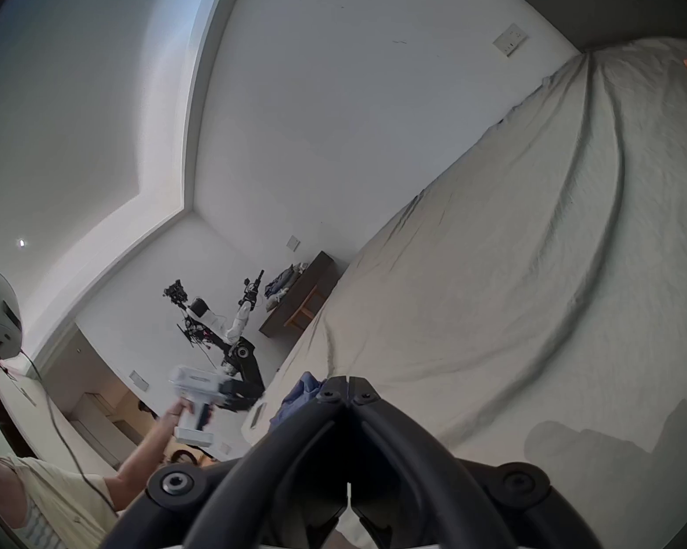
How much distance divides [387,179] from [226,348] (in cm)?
168.6

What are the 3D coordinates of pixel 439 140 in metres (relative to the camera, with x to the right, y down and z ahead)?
(0.510, -0.720, 1.151)

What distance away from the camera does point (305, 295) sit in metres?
1.896

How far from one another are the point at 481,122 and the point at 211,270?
2734 mm

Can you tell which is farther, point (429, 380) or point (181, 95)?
point (181, 95)

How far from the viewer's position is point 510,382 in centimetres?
20.4

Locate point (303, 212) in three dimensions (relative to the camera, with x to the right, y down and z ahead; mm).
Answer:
(-323, -495, 1935)

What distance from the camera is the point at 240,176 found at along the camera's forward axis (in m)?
1.956

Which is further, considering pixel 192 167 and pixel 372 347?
pixel 192 167

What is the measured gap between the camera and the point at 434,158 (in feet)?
4.041

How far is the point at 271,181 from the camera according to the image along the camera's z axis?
1856 mm

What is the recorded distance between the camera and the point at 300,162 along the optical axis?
162.9 centimetres

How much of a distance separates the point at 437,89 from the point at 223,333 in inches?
78.70

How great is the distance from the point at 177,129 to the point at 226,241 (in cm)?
138.7

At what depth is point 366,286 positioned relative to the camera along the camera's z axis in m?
1.000

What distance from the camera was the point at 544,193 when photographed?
0.335m

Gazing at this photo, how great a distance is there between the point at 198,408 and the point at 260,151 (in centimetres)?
178.9

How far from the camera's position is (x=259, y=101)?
140.7 cm

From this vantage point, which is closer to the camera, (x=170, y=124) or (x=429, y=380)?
(x=429, y=380)

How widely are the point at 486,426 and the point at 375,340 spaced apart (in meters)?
0.383

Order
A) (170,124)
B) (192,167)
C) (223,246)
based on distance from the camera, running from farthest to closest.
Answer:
(223,246)
(192,167)
(170,124)

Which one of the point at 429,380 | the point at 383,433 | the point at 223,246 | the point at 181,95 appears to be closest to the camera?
the point at 383,433

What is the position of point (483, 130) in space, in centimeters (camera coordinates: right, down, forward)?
(70.6, -73.8, 100.2)
